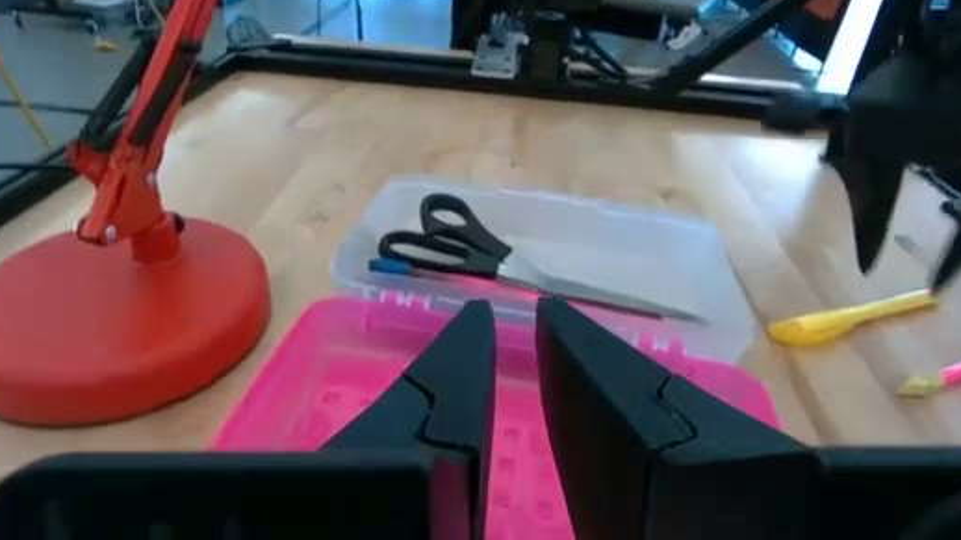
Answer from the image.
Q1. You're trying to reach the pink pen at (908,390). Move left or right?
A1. Right

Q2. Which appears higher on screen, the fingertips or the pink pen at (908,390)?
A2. The fingertips

